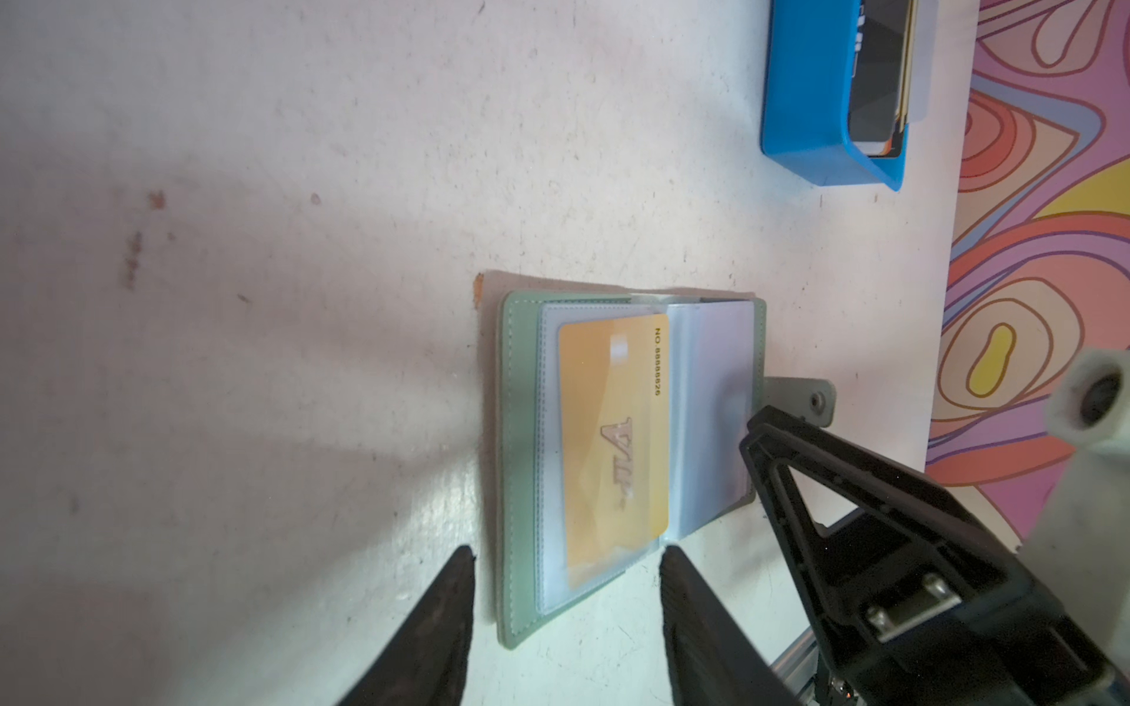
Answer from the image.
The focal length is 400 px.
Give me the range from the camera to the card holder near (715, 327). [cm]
Estimated at 17.4 centimetres.
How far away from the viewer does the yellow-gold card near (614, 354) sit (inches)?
Its depth is about 5.4 inches.
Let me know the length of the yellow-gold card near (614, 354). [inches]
I'd guess 3.3 inches.
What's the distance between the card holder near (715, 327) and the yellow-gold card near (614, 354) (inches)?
2.5 inches
